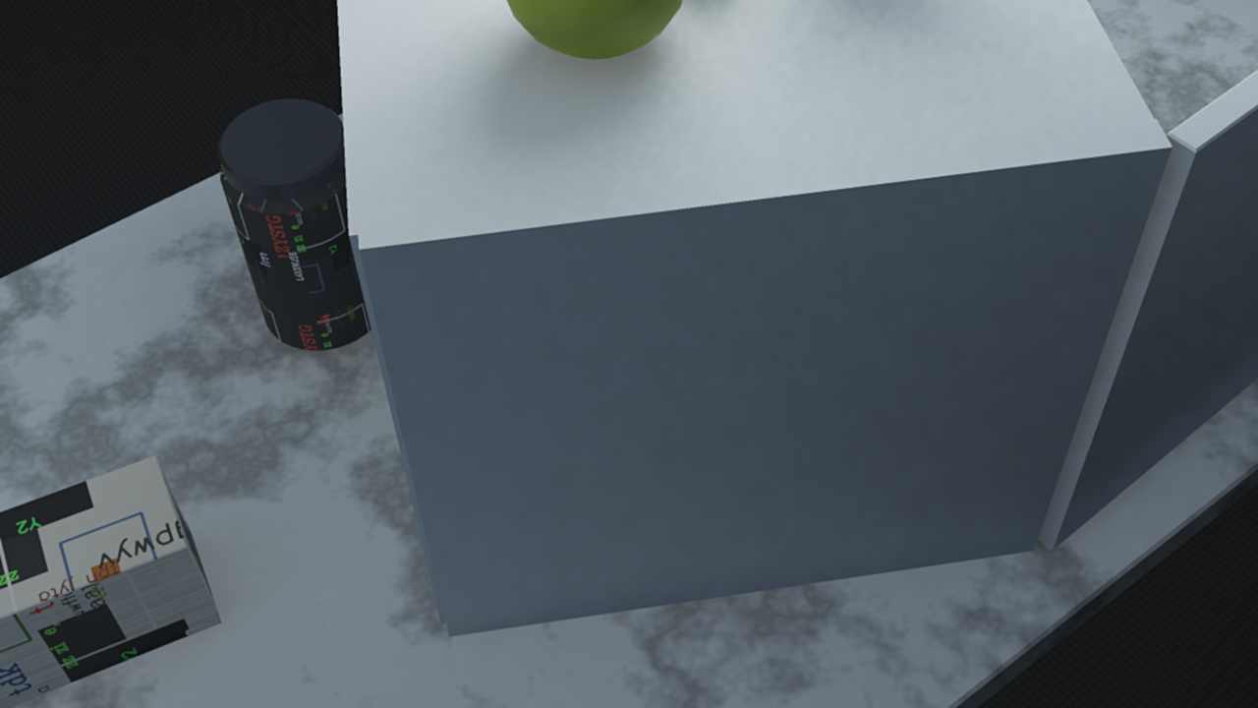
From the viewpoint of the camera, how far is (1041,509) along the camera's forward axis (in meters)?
0.773

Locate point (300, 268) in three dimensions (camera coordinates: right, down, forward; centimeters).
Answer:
(-18.4, -4.8, 84.2)

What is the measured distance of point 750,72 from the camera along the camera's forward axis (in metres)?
0.615

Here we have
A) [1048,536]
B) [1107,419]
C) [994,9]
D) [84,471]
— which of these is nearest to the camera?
[994,9]

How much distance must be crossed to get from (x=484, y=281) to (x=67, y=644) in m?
0.324

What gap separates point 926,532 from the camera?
77.2 cm

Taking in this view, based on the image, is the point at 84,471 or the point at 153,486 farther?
the point at 84,471

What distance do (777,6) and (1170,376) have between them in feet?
0.917

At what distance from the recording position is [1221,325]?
752 millimetres

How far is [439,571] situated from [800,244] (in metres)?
0.259

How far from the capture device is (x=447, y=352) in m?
0.607

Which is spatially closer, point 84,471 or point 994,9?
point 994,9

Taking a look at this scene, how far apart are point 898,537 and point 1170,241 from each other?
222mm

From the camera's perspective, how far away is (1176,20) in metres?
1.085

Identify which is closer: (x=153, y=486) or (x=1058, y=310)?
(x=1058, y=310)

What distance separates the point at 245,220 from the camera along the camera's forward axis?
32.36 inches

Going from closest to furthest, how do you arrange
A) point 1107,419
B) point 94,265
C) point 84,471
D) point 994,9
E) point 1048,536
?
point 994,9
point 1107,419
point 1048,536
point 84,471
point 94,265

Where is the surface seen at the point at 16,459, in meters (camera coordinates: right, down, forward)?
(-0.350, 0.060, 0.858)

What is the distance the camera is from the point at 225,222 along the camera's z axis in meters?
0.976

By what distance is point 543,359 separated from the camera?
620 millimetres

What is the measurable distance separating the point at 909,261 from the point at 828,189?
5.9 centimetres

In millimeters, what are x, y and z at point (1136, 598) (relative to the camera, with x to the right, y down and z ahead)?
(626, 301, 1854)

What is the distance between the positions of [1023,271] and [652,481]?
19.4cm
